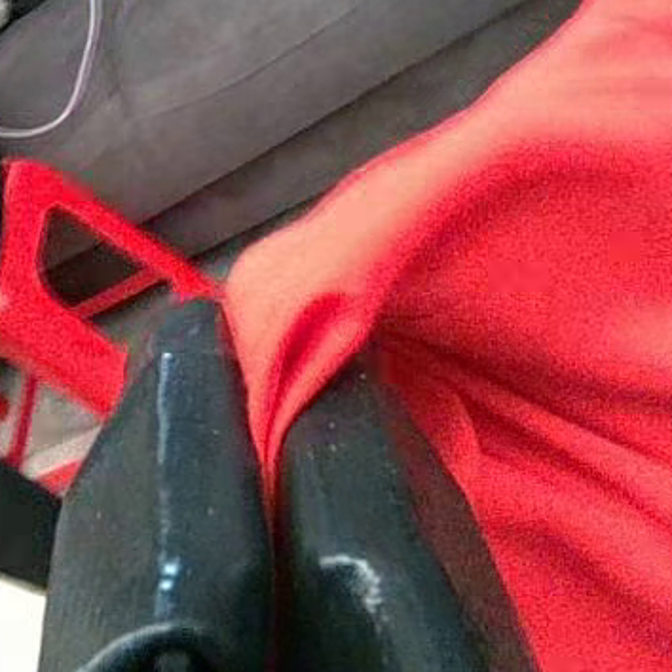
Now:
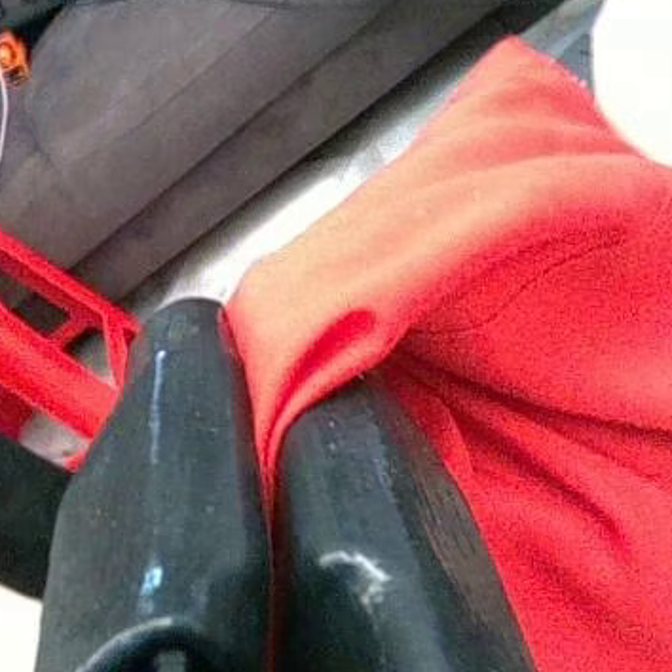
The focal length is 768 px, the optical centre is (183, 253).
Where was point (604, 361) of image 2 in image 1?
moved
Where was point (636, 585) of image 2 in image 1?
moved
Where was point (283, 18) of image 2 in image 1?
out of view
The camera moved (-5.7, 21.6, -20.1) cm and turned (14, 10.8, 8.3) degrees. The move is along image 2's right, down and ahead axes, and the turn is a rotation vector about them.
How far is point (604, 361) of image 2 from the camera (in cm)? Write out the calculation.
In image 1: it moved, so can't triangulate
Depth by eye ~ 9.3 cm
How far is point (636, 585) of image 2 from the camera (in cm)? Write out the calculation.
In image 1: it moved, so can't triangulate
Depth by eye ~ 9.0 cm
